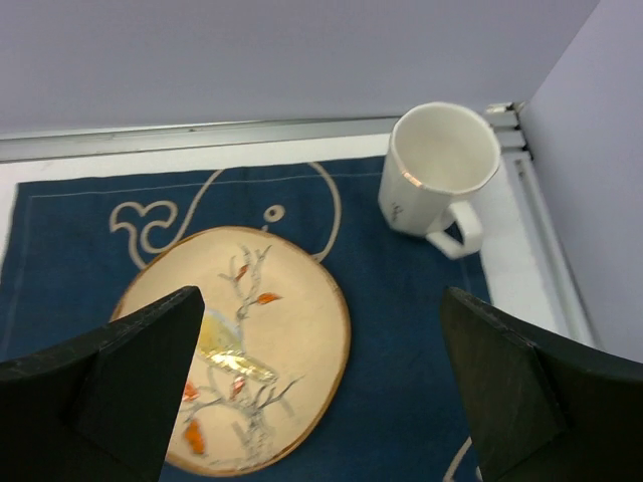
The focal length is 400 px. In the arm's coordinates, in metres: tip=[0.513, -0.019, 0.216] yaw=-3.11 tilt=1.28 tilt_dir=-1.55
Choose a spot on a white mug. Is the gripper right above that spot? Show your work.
White mug: pixel (439, 171)
Going straight down, the gripper lands at: (313, 362)
Error right in the image ≈ 0.107 m
Error up in the image ≈ 0.150 m
Image right, in the arm's axes = (cos(yaw), sin(yaw)) = (cos(-3.11), sin(-3.11)) = (-1.000, -0.032)
Image up, in the arm's axes = (-sin(yaw), cos(yaw)) = (0.032, -1.000)
Move = error right * image right + error up * image up = 0.107 * (-1.000, -0.032) + 0.150 * (0.032, -1.000) = (-0.102, -0.153) m
Target = tip + move = (0.513, -0.019) + (-0.102, -0.153) = (0.411, -0.172) m
Distance to move = sqrt((-0.102)^2 + (-0.153)^2) = 0.184 m
Lined up (within 0.02 m)? 0.184 >= 0.02, so no
